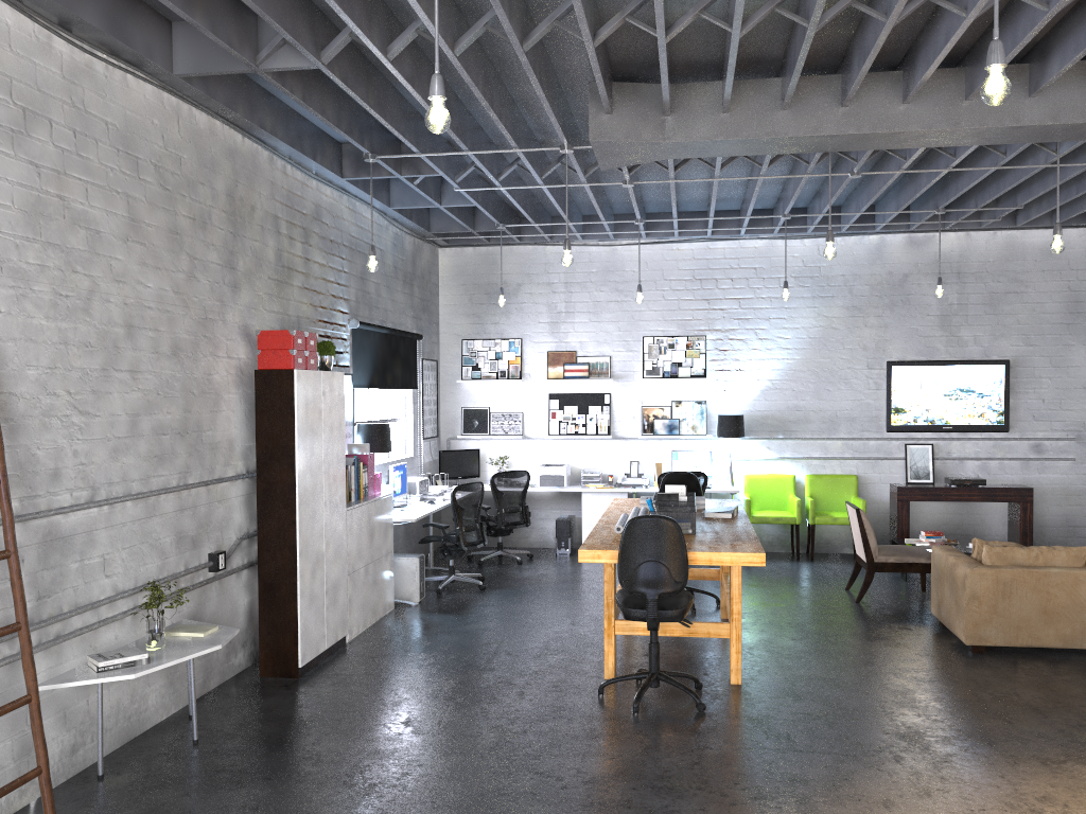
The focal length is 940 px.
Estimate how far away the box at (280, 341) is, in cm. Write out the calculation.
Opposite edges: (257, 339), (308, 340)
Real size ≈ 34.2 cm
Size in pixels = sqrt((308 - 257)^2 + (340 - 339)^2) = 51 px
Distance from the camera = focal length * real size / size in pixels = 940 * 34.2 / 51 = 630.4 cm
